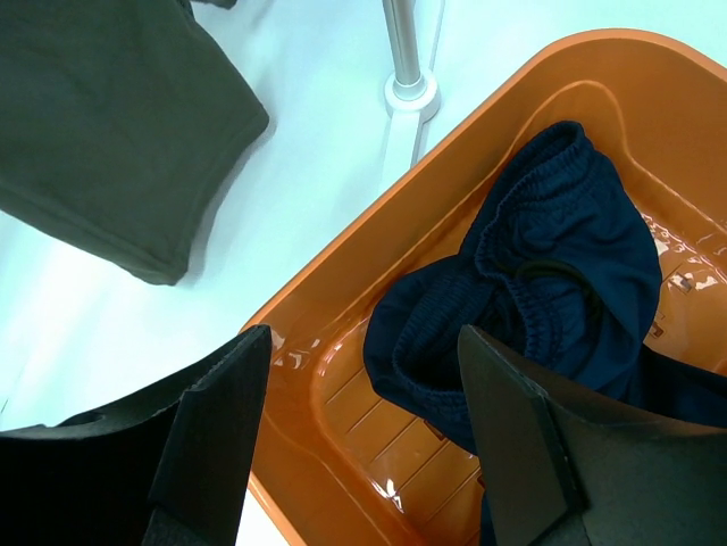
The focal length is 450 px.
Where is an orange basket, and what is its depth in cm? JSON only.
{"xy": [352, 471], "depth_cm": 37.7}
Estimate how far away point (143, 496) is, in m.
0.07
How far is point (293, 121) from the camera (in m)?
0.50
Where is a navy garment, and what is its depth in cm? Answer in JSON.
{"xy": [553, 272], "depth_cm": 32.7}
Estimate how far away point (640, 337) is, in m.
0.32
